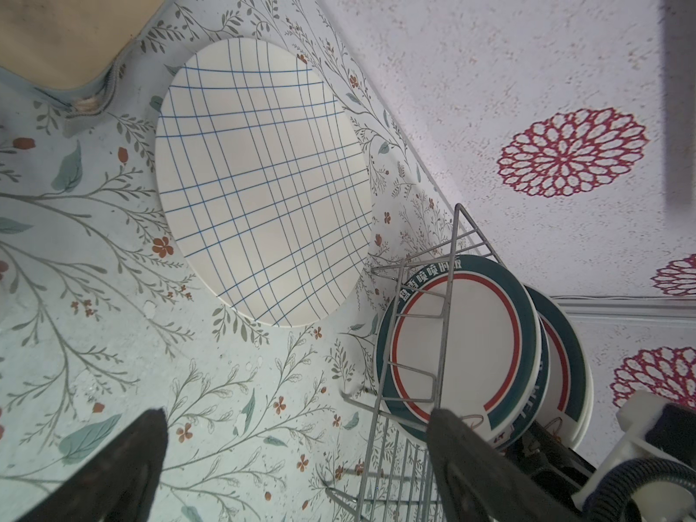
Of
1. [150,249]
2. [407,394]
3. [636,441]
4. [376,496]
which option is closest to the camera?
[150,249]

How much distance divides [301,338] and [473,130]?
426 mm

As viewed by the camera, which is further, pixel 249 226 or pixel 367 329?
pixel 367 329

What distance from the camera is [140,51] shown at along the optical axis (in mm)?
190

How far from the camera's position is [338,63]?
1.211 feet

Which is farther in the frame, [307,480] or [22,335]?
[307,480]

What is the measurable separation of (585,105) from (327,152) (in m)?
0.362

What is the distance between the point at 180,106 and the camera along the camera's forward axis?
0.204 metres

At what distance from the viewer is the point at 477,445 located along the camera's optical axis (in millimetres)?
80

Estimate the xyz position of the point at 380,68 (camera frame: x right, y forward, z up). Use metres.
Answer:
(0.044, 0.447, 0.269)

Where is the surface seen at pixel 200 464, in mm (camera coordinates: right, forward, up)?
(-110, 202, -142)

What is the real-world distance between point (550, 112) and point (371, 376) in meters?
0.426

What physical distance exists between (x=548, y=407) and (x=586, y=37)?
1.265ft

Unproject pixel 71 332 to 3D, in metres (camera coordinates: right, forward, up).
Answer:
(-0.165, 0.148, -0.040)

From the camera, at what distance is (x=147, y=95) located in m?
0.191

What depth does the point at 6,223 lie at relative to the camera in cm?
12.9

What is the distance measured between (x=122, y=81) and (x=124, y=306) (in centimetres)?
14.7

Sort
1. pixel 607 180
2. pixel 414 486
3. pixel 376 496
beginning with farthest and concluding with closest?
pixel 607 180
pixel 414 486
pixel 376 496

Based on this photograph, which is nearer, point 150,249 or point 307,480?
point 150,249

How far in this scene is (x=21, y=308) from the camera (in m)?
0.132

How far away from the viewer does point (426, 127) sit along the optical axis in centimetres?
52.1

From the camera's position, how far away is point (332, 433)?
31.2 cm

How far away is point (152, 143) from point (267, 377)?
0.662ft
